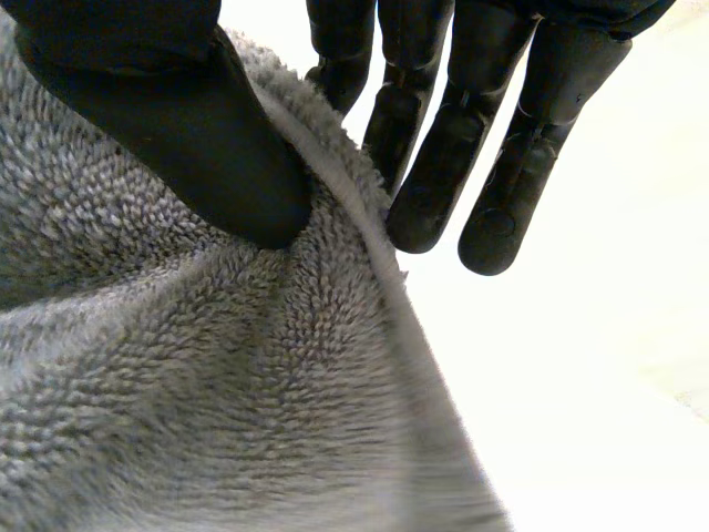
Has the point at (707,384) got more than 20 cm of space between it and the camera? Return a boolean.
true

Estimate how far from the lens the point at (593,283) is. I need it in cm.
roughly 56.3 cm

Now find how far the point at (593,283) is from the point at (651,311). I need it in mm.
roughly 77 mm

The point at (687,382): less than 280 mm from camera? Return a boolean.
false

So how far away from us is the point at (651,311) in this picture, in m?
roughly 0.502 m

